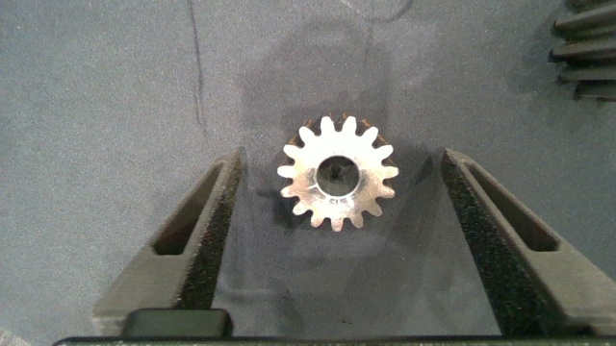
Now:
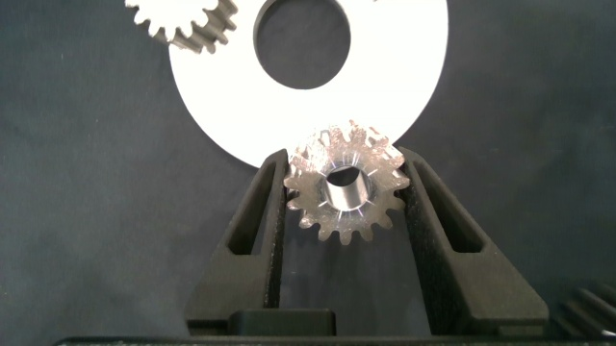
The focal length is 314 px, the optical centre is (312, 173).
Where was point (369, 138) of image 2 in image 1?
moved
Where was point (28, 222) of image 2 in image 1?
out of view
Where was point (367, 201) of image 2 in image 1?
moved
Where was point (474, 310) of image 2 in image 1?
on the gripper
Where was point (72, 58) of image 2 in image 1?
out of view
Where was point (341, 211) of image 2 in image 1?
moved
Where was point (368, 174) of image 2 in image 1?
moved
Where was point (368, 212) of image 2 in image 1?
moved
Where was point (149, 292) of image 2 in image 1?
out of view
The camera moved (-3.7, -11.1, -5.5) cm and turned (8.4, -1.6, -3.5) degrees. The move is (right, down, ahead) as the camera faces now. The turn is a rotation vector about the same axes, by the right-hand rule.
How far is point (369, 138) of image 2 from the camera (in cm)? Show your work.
Same point in image 1: it moved, so can't triangulate
Estimated depth ≈ 10.1 cm
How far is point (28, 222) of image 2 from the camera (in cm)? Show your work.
Same point in image 1: out of view, so can't triangulate
Estimated depth ≈ 19.0 cm
